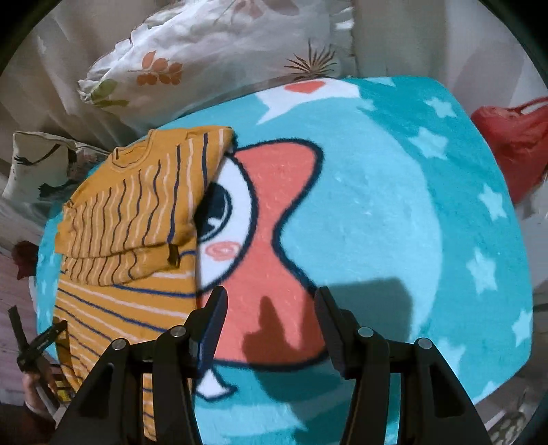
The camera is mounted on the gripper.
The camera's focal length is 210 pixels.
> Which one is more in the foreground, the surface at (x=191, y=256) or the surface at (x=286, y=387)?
the surface at (x=286, y=387)
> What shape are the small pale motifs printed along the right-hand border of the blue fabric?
Five-pointed stars
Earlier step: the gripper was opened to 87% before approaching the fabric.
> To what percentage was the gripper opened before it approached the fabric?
The gripper was opened to 87%.
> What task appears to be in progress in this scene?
A striped garment appears to be being folded.
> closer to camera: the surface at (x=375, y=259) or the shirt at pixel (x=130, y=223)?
the surface at (x=375, y=259)
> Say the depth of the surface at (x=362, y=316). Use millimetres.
160 mm
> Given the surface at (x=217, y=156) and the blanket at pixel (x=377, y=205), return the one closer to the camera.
the blanket at pixel (x=377, y=205)
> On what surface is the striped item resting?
A bed with a printed cover
